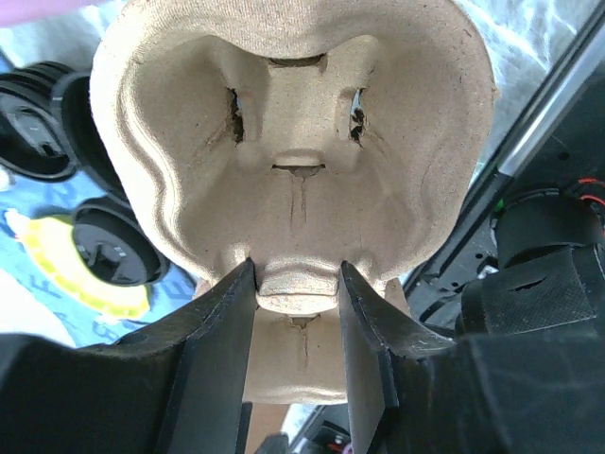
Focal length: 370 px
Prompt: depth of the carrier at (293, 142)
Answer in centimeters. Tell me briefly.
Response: It's about 14.7 centimeters away.

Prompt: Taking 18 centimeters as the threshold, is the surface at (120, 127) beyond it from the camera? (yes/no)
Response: no

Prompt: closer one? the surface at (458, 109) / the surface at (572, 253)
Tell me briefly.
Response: The surface at (458, 109) sits closer.

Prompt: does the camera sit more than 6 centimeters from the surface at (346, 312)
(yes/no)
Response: yes

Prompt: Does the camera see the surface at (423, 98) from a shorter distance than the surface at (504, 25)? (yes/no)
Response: yes

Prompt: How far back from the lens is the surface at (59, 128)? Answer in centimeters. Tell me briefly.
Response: Around 21.7 centimeters.

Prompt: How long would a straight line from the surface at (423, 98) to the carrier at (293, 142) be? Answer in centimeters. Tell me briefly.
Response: Straight line: 5.9 centimeters.

